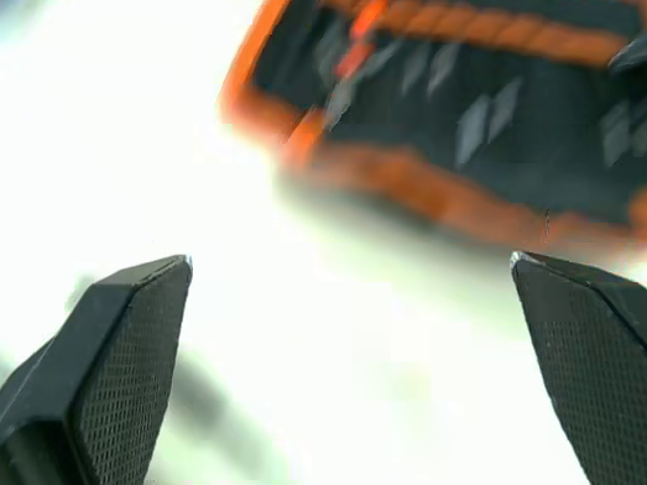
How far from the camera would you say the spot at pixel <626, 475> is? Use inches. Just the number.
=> 2.7
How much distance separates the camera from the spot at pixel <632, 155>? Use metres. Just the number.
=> 0.194
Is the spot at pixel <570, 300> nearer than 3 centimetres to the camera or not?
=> no
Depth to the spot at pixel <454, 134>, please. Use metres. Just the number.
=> 0.196
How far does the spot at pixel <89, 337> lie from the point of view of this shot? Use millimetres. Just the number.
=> 64
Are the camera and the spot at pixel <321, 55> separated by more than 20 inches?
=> no
